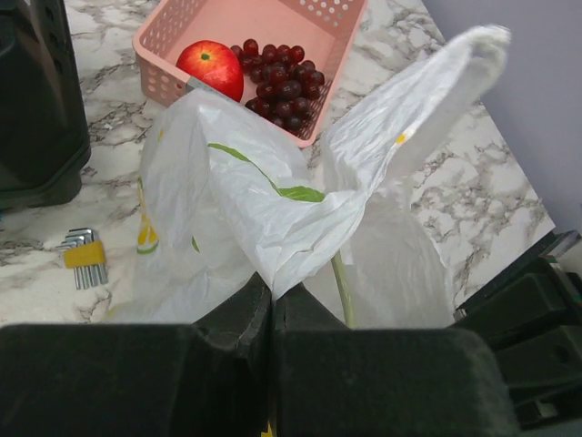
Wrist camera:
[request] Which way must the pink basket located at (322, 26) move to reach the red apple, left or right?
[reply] left
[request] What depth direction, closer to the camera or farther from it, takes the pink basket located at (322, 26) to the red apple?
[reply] closer
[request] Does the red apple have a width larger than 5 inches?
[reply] No
